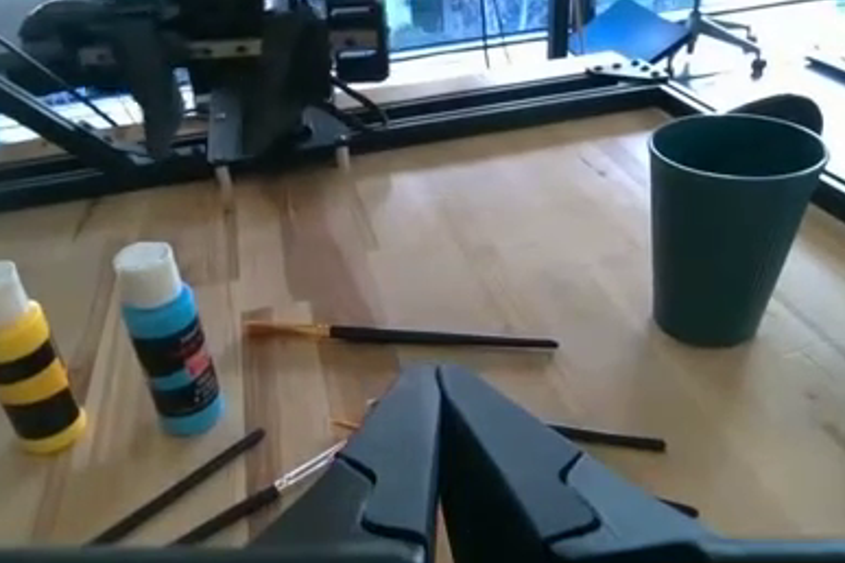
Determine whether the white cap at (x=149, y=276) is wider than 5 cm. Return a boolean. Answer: false
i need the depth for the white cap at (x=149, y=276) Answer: 32 cm
